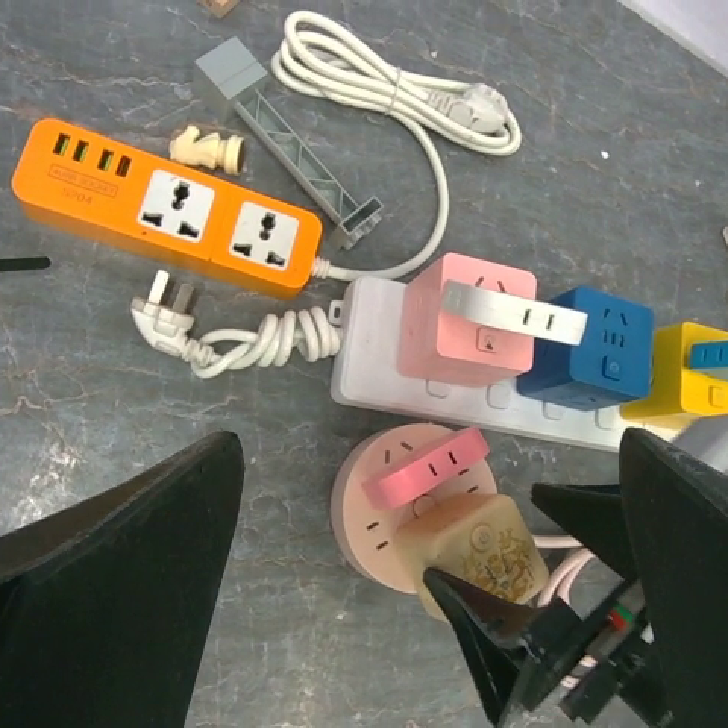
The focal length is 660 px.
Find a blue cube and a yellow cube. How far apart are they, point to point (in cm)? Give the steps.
Blue cube: pixel (589, 378), depth ~ 37.8 cm
Yellow cube: pixel (692, 395), depth ~ 40.9 cm
Offset in the image plane ~ 7.3 cm
Depth offset = 40.9 - 37.8 = 3.1 cm
Straight-line distance = sqrt(offset in the image plane**2 + depth offset**2) = sqrt(7.3**2 + 3.1**2) = 7.9 cm
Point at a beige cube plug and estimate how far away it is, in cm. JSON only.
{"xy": [467, 539], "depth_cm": 33.5}
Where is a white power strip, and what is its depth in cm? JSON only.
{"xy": [370, 385], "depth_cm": 38.9}
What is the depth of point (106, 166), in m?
0.349
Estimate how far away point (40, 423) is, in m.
0.346
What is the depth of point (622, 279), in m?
0.517
